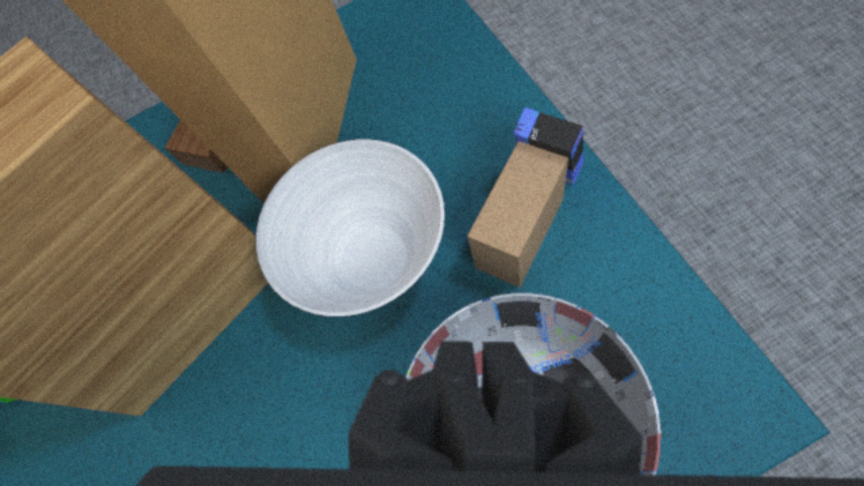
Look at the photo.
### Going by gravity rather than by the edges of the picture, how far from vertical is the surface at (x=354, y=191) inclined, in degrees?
31 degrees

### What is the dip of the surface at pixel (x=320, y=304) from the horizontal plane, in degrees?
62 degrees

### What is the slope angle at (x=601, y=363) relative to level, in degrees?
74 degrees

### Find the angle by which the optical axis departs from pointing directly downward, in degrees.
25 degrees

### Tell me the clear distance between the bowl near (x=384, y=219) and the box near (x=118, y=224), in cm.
0.9 cm

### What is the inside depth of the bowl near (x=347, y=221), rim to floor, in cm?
7.4 cm

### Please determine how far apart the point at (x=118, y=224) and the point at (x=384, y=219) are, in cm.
21.2 cm

